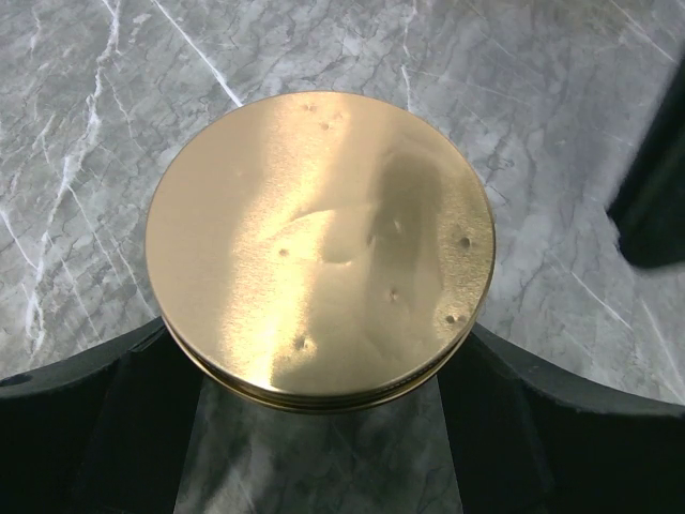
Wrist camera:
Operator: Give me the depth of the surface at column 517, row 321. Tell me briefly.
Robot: Maybe 16.5 cm.
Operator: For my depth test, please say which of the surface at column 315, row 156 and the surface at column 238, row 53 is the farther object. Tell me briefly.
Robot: The surface at column 238, row 53, by depth.
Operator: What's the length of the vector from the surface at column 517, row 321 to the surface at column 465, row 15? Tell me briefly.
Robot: Just about 17.7 cm.
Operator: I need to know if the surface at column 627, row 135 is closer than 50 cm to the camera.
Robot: Yes.
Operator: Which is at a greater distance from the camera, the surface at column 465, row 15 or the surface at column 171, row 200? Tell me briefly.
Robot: I think the surface at column 465, row 15.
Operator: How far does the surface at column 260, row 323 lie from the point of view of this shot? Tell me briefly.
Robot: The depth is 8.6 cm.
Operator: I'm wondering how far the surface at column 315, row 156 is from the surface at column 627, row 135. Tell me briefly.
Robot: They're about 18.9 cm apart.
